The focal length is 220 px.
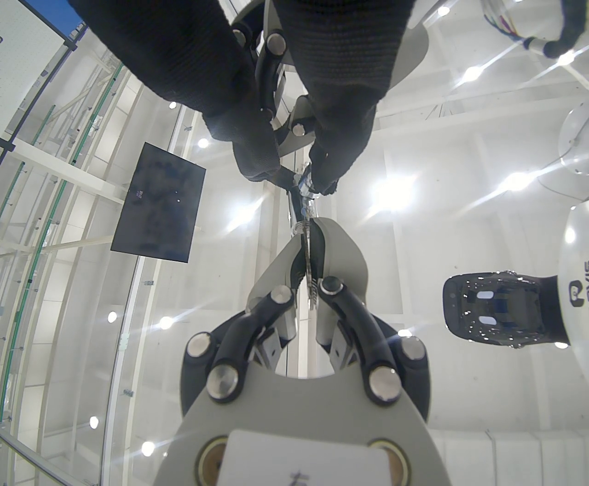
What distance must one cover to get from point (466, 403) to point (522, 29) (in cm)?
520.6

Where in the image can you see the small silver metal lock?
(304, 184)

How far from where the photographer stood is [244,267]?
12.610ft

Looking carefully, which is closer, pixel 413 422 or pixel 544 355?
pixel 413 422

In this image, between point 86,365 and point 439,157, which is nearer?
point 439,157

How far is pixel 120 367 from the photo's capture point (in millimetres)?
3375

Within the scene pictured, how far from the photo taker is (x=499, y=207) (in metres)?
2.873

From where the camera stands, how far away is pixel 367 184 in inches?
143.48

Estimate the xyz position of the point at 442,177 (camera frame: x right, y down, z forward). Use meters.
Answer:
(2.031, -0.757, 3.206)

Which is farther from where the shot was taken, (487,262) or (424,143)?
(424,143)

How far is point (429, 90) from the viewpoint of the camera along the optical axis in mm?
3378

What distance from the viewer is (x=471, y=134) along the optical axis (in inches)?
123.22

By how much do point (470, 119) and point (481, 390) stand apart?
3658 mm

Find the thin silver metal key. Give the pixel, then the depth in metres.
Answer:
(308,257), 0.115 metres

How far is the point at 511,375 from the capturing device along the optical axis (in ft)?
8.529

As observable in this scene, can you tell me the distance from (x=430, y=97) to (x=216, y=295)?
15.571 ft

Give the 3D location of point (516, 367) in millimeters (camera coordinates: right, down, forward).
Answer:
(2653, 1722, 2586)

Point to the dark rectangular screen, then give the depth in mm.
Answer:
[159,203], 2785 mm

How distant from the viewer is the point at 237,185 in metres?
4.227

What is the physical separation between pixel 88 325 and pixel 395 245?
593.3 cm
